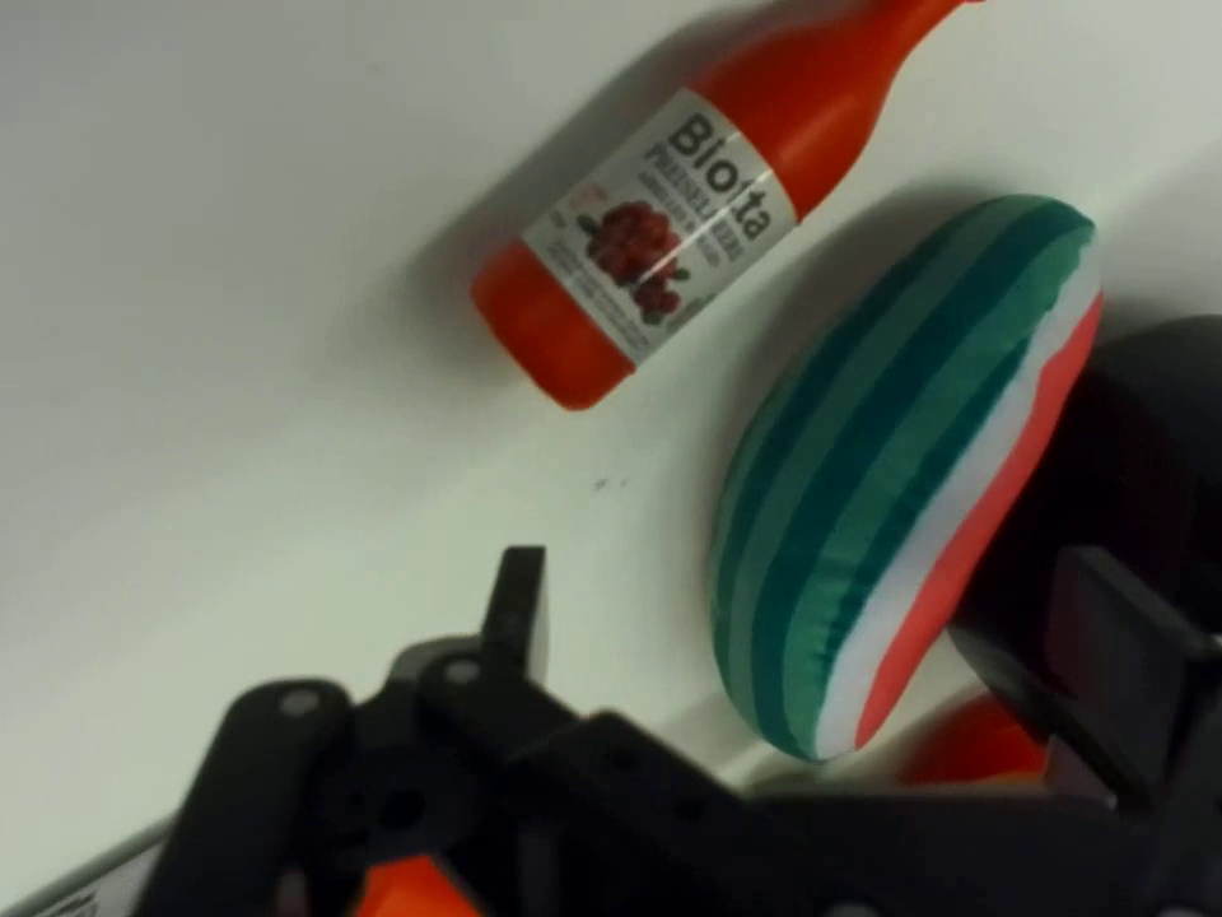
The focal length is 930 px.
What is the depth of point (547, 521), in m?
0.207
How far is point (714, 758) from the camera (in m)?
0.250
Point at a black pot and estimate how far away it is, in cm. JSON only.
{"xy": [1208, 420], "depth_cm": 18.2}
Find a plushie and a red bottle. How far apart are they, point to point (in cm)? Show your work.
Plushie: at (877, 484), depth ≈ 17.2 cm
Red bottle: at (674, 217), depth ≈ 15.2 cm
Offset across the image ≈ 5.9 cm
Depth offset = 17.2 − 15.2 = 2.0 cm
Straight-line distance = √(offset across the image² + depth offset²) = √(5.9² + 2.0²) = 6.2 cm
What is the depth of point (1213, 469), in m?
0.174
